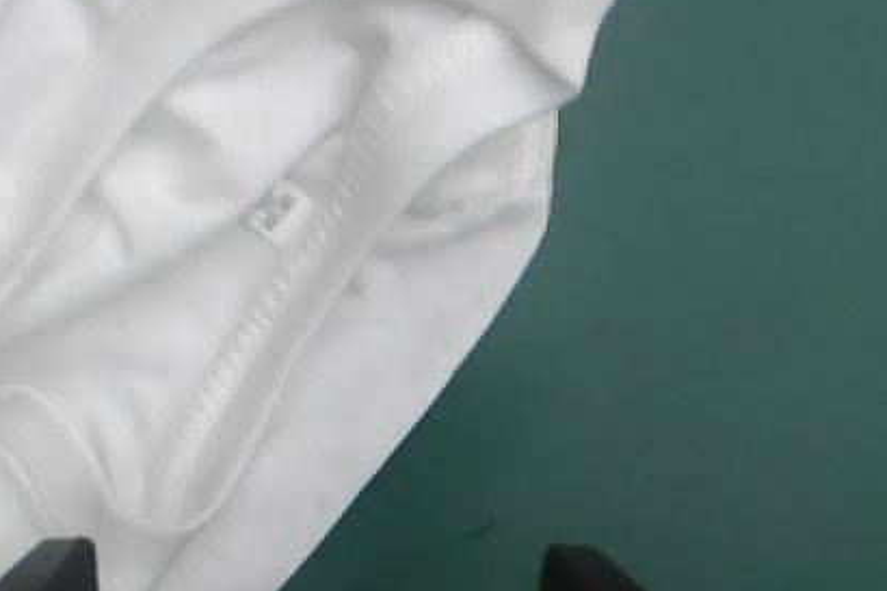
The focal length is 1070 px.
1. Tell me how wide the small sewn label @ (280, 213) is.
The small sewn label @ (280, 213) has a width of 0.014 m.
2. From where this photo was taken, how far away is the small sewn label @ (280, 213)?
The distance from the camera to the small sewn label @ (280, 213) is 0.264 m.
